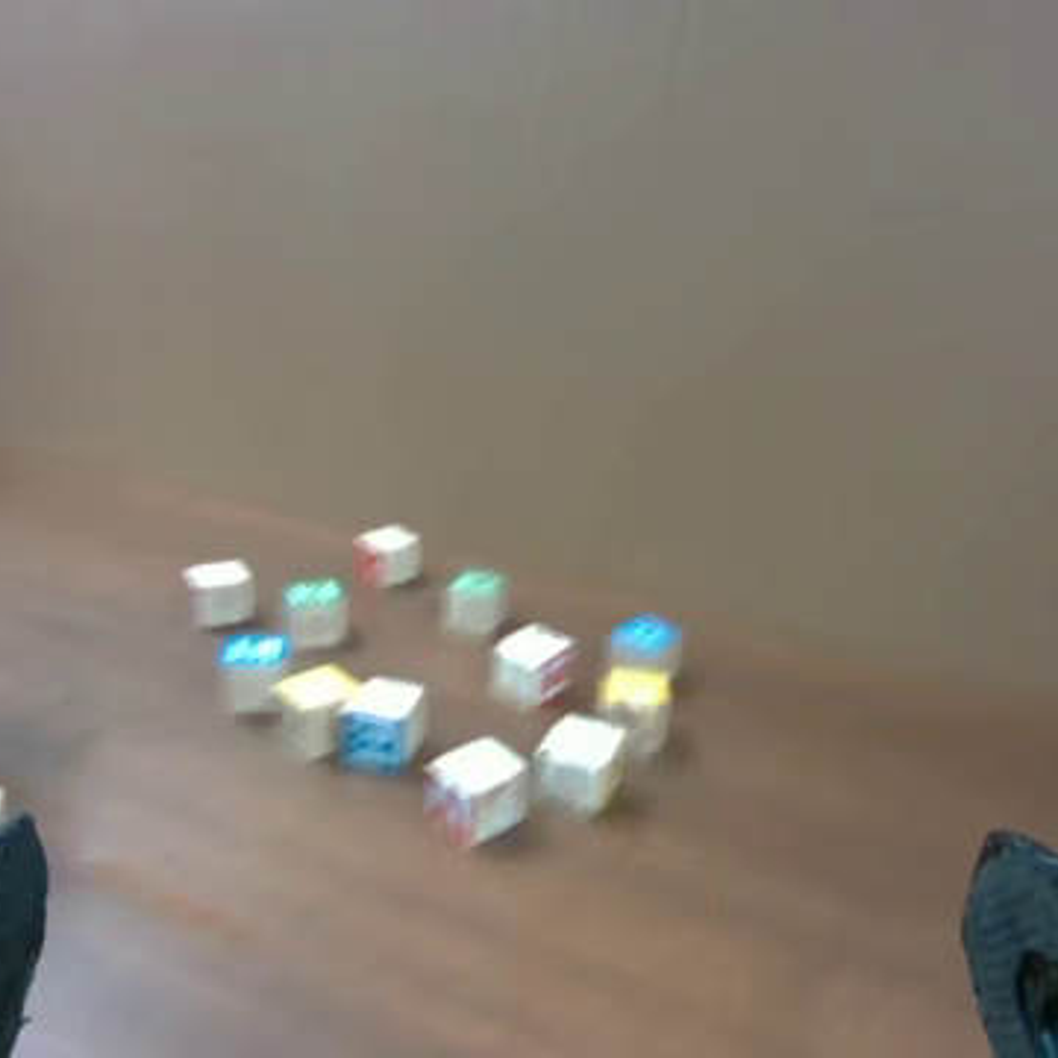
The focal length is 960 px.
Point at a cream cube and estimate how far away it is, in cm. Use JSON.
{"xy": [533, 656], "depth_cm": 51.4}
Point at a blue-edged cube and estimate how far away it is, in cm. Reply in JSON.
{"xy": [254, 659], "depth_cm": 48.5}
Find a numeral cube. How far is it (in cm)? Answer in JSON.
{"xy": [474, 777], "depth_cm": 40.6}
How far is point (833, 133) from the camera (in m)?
0.534
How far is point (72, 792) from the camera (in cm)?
42.4
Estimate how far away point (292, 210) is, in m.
0.690
